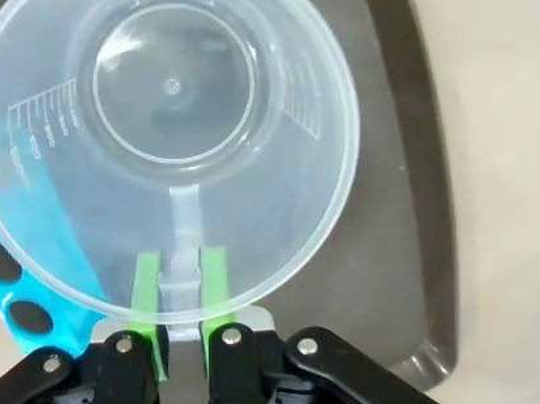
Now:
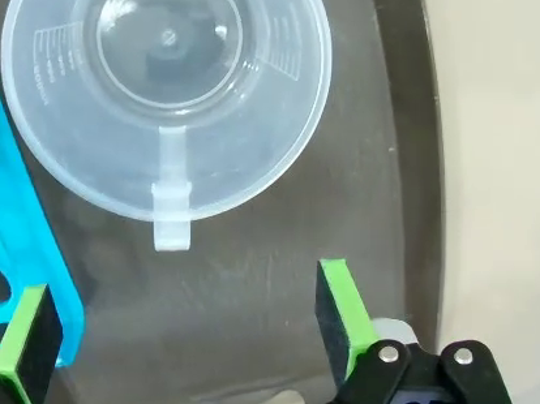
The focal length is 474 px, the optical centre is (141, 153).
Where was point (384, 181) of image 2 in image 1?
[397, 199]
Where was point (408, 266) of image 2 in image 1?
[426, 276]
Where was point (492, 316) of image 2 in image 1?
[514, 316]
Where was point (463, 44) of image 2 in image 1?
[467, 60]
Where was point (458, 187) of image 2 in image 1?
[471, 197]
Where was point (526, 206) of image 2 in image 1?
out of view
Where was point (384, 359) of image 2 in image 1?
on the gripper
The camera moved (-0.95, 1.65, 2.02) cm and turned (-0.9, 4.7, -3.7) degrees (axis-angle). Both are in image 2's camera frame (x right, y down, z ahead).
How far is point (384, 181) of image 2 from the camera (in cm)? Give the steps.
Same point in image 1: (397, 199)
Lens distortion: too large to triangulate
Estimated depth ~ 25.5 cm
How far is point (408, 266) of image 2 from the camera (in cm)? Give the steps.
Same point in image 1: (426, 276)
Lens distortion: too large to triangulate
Estimated depth ~ 27.0 cm
